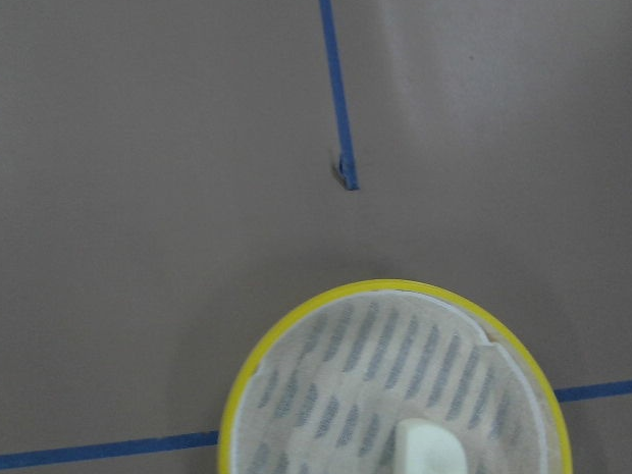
From the viewpoint of this photo, the surface at (189, 10) is 39.8 cm away.
From where the picture was taken, the surface at (562, 294) is about 37.1 cm away.
Seen from the camera, the surface at (44, 255) lies at a depth of 35.4 cm.
The surface at (562, 294) and the surface at (44, 255) sit about 39.9 cm from each other.
A string stretched from the surface at (456, 149) to the surface at (156, 421) would measure 31.1 cm.
As far as I can tell, the surface at (451, 188) is 38.2 cm from the camera.
